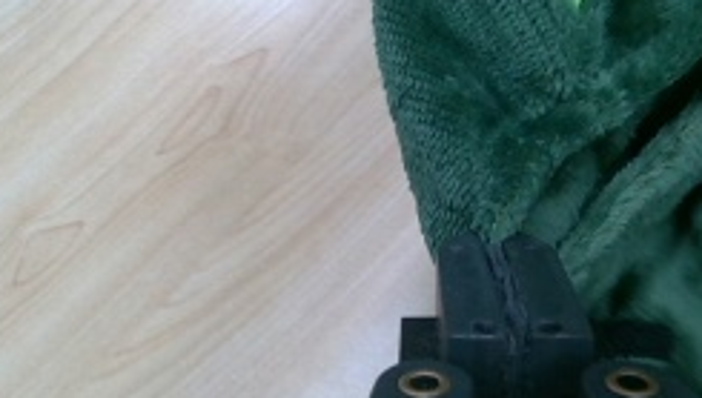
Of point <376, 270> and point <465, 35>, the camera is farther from point <376, 270>.
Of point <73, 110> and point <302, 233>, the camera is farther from point <73, 110>.
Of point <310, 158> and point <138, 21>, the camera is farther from point <138, 21>.
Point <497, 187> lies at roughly 92 millimetres from the camera.
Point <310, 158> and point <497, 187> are 152 millimetres apart.
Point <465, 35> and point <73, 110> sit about 215 millimetres from each other.
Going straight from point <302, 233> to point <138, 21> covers 128 millimetres.
